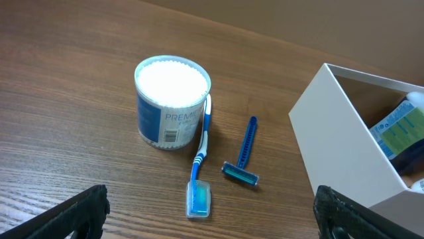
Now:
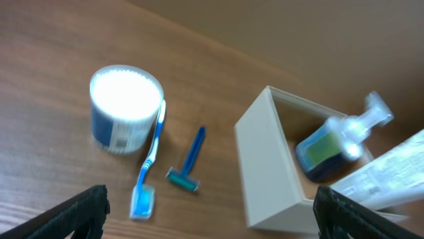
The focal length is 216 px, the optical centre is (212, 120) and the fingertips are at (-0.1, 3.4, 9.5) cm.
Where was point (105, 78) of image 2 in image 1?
[149, 69]
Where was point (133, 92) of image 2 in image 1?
[178, 79]
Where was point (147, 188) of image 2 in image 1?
[201, 185]
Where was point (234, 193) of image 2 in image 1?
[298, 188]
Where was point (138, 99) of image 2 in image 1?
[184, 86]
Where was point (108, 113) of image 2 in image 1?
[155, 101]
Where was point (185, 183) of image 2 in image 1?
[243, 178]
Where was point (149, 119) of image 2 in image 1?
[198, 107]
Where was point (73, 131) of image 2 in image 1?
[120, 128]
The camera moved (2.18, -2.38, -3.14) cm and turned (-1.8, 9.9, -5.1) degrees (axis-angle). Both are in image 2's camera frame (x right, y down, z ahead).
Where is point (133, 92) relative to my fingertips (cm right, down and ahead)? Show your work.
Match in image 1: (178, 79)
Lens distortion: small
With the camera's turn undone = (178, 79) rotated by (1.8, -9.9, 5.1) degrees = (142, 65)
Shift in y = 65 - 92 = -27 px
Pixels from centre = 65 - 120 = -55 px
Depth = (focal length · move down - pixels from centre · move ahead) / shift = (216 · (-2.38) - (-55) · (-3.14)) / (-27) = (-514.08 - 172.7) / (-27) = -686.78 / (-27) = 25.4 cm
Right of the camera = (x - centre x) · depth / focal length = (133 - 212) · 25.4 / 216 = -9.3 cm
Down from the camera = (y - centre y) · depth / focal length = (92 - 120) · 25.4 / 216 = -3.3 cm
Offset = (right, down, depth) - fingertips = (-9.3, -3.3, 25.4) - (-0.1, 3.4, 9.5) = (-9.2, -6.7, 15.9) cm
Between the fingers? no
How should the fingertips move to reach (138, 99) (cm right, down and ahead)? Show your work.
Match in image 1: (184, 86)
Lens distortion: small
With the camera's turn undone = (184, 86) rotated by (1.8, -9.9, 5.1) degrees = (148, 73)
Shift in y = 73 - 99 = -26 px
Pixels from centre = 73 - 120 = -47 px
Depth = (focal length · move down - pixels from centre · move ahead) / shift = (216 · (-2.38) - (-47) · (-3.14)) / (-26) = (-514.08 - 147.58) / (-26) = -661.66 / (-26) = 25.4 cm
Right of the camera = (x - centre x) · depth / focal length = (138 - 212) · 25.4 / 216 = -8.7 cm
Down from the camera = (y - centre y) · depth / focal length = (99 - 120) · 25.4 / 216 = -2.5 cm
Offset = (right, down, depth) - fingertips = (-8.7, -2.5, 25.4) - (-0.1, 3.4, 9.5) = (-8.6, -5.9, 15.9) cm
Between the fingers? no
